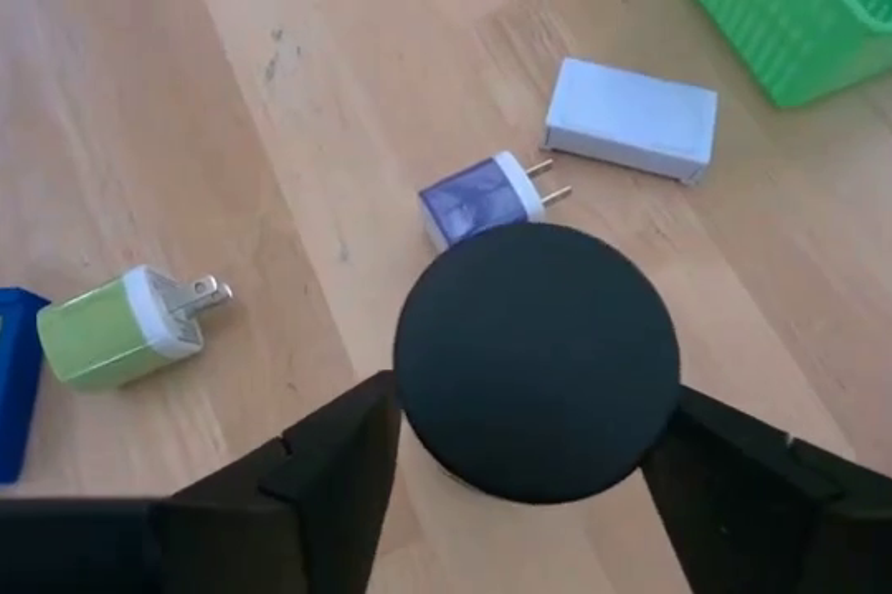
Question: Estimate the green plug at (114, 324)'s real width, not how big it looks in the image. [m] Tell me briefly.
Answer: The green plug at (114, 324) is roughly 0.031 m across.

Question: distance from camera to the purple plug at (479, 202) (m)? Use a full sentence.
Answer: Along the camera's viewing axis, the purple plug at (479, 202) is 0.174 m out.

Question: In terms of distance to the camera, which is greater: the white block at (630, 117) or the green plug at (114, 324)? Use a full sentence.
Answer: Of the white block at (630, 117) and the green plug at (114, 324), the one with the larger depth is the white block.

